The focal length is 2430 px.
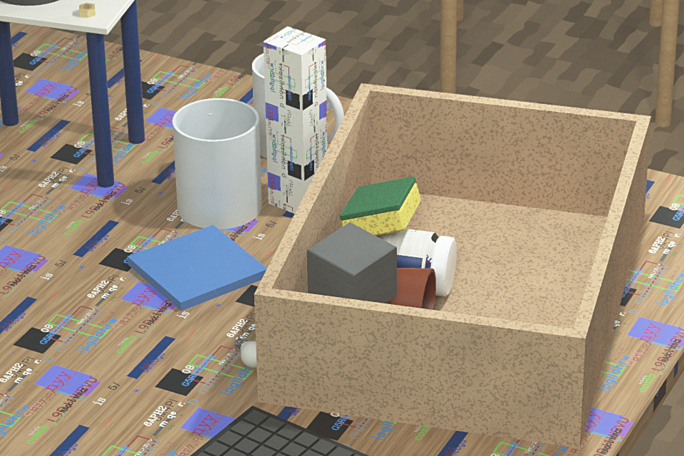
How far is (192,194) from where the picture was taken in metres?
2.482

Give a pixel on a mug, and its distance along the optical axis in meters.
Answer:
(217, 163), 2.453 meters

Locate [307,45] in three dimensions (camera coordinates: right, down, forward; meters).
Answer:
(-0.034, -0.182, 2.422)

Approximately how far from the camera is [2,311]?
2373mm

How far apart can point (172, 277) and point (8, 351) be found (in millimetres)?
187

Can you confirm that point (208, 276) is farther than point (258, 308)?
Yes

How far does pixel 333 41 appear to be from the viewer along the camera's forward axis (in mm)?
4554

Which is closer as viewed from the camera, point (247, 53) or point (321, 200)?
point (321, 200)

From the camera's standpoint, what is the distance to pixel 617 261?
229.6 cm

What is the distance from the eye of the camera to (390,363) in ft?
7.156

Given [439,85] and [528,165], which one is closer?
[528,165]

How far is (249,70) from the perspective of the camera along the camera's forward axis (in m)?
4.464

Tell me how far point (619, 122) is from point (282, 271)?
0.425 m

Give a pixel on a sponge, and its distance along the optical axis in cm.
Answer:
[382, 206], 231.8 cm

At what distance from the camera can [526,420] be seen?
2.177 m

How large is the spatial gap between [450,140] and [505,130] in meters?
0.060

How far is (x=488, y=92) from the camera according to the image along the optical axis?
438.3 cm

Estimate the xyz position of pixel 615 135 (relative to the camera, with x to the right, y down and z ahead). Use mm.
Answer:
(276, -93, 2448)

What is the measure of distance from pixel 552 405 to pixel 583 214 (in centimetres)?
38.9
